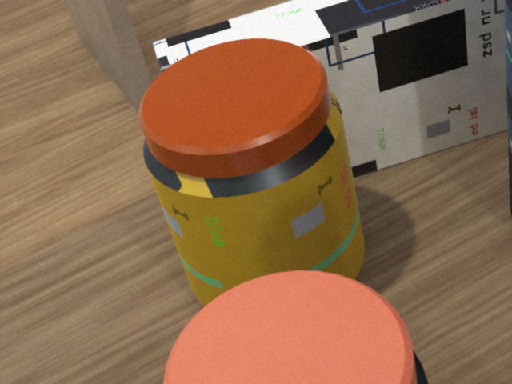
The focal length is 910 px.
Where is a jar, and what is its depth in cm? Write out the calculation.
Position in the image: (251, 165)
Edge pixels: (153, 185), (348, 149)
Apparent span = √((348 − 153)² + (185 − 149)²) = 198 px
Real span ≈ 7.9 cm
Depth = focal length × real span / apparent span = 910 × 7.9 / 198 = 36.3 cm
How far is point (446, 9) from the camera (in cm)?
40.6
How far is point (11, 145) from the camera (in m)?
1.820
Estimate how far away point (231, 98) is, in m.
0.351
